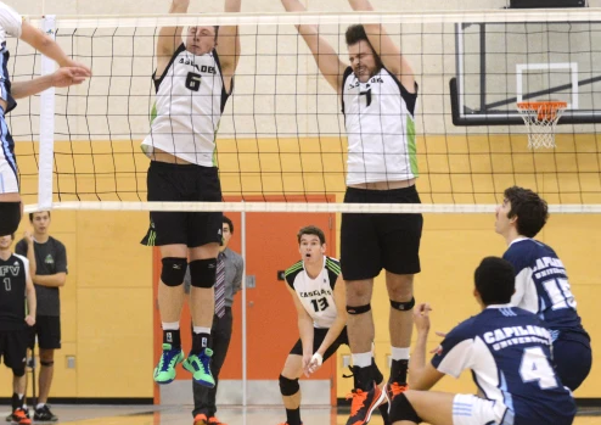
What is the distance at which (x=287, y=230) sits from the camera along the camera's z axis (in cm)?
2958

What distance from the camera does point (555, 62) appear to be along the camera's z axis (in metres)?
27.4

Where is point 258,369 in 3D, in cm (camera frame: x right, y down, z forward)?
(-52, 193, 2941)

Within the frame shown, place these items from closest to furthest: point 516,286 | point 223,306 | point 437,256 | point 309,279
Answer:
point 516,286 < point 309,279 < point 223,306 < point 437,256

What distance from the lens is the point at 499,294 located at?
10948 mm

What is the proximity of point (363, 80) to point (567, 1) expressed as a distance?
39.8 ft

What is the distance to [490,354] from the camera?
10.6 meters

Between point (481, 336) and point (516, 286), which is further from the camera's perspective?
point (516, 286)

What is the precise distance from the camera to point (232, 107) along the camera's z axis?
29.2m

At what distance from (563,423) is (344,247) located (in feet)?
17.3

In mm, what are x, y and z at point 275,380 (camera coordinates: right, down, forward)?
(-306, 2060, 29332)

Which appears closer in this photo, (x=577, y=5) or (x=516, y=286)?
(x=516, y=286)

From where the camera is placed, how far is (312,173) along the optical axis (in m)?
29.3

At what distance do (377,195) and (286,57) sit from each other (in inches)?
558

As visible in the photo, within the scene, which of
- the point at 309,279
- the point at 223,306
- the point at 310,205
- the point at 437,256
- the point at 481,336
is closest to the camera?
the point at 481,336

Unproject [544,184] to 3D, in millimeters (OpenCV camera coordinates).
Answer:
(2880, -330, 28226)

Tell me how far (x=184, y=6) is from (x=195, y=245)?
161cm

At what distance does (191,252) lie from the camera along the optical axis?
1606 cm

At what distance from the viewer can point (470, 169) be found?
89.6ft

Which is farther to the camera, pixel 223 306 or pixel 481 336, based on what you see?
pixel 223 306

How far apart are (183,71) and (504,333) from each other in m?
5.49

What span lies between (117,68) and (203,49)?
47.5 feet

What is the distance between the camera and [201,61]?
51.4ft
